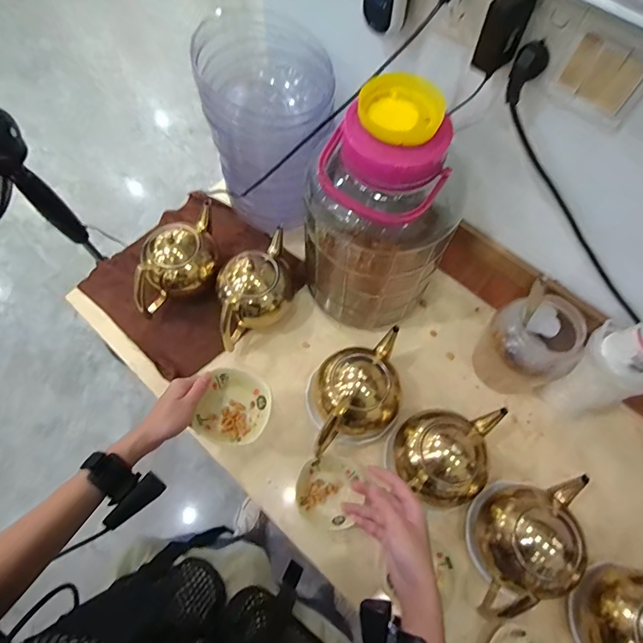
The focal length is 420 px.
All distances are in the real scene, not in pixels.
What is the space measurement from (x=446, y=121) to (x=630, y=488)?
622 mm

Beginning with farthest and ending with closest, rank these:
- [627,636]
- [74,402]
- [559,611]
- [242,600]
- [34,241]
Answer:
[34,241] > [74,402] > [559,611] > [627,636] > [242,600]

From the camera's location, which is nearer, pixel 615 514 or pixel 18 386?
pixel 615 514

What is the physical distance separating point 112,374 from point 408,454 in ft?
3.943

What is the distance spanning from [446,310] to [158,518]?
3.426 ft

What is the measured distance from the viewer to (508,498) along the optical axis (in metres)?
0.577

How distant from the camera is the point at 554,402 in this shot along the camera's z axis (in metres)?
0.683

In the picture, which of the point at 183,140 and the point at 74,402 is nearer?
the point at 74,402

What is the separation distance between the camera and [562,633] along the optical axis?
1.819 feet

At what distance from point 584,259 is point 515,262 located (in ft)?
0.377

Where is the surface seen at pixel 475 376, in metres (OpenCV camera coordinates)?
(0.262, 0.093, 0.717)

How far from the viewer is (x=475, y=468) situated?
55.9cm

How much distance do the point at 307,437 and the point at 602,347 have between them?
0.440m

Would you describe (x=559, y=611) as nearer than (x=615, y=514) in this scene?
Yes

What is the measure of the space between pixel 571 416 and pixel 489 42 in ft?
1.839

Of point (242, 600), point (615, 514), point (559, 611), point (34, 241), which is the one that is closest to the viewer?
point (242, 600)

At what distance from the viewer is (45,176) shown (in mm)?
1812

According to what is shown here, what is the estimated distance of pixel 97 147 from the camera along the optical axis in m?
1.899

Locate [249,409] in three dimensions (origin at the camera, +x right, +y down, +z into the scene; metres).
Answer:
(-0.099, 0.120, 0.577)

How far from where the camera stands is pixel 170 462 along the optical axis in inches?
49.18

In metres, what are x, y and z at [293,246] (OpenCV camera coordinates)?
(-0.051, -0.139, 0.780)

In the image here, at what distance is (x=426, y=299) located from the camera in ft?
2.566

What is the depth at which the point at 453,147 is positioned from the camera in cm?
60.5
